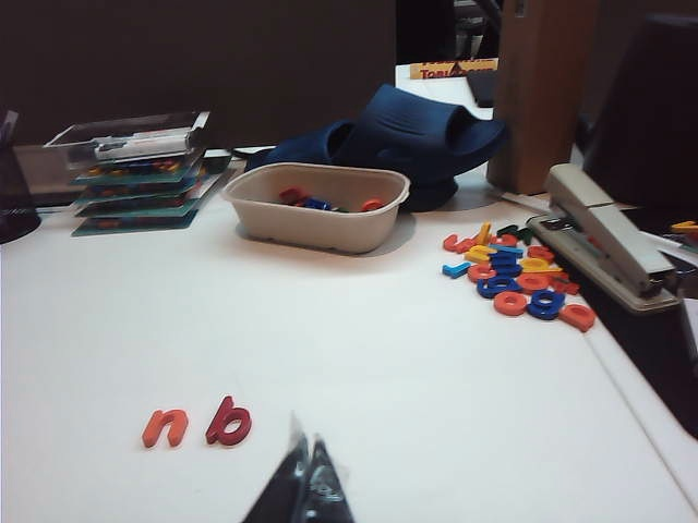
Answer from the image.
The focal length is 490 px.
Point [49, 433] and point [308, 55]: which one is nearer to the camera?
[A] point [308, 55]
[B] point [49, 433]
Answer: [B]
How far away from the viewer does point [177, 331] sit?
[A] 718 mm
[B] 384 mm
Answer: [B]
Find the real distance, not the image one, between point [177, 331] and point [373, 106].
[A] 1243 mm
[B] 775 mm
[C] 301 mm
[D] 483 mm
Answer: [C]
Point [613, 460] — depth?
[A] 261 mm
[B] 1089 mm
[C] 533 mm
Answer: [A]
